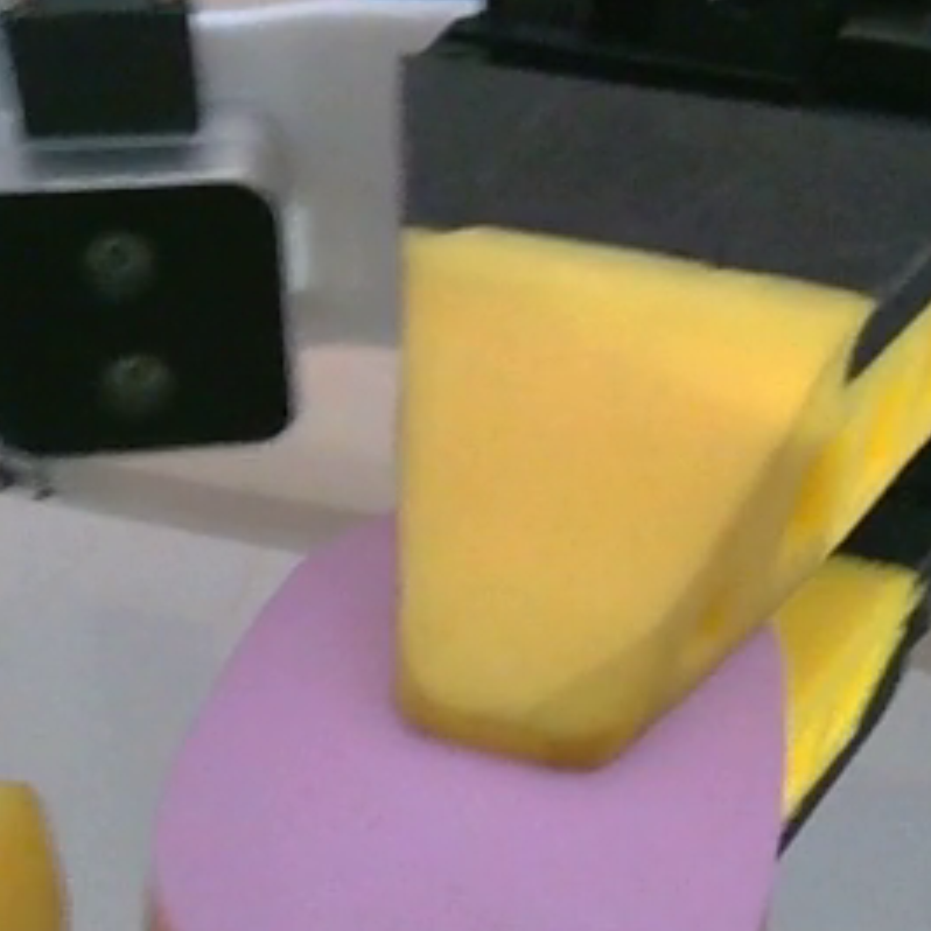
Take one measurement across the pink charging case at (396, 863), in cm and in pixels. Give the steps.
Physical size ≈ 3.7 cm
Edge pixels: (154, 843), (768, 894)
Size in the image = √((768 − 154)² + (894 − 843)²) = 616 px
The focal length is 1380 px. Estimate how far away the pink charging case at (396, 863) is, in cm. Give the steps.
Distance = focal length × physical size ÷ size in the image = 1380 × 3.7 ÷ 616 = 8.3 cm
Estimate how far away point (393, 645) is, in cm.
10.2
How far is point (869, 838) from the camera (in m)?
0.534
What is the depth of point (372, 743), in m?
0.092
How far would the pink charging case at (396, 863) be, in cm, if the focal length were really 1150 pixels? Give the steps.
Distance = focal length × physical size ÷ size in the image = 1150 × 3.7 ÷ 616 = 6.9 cm
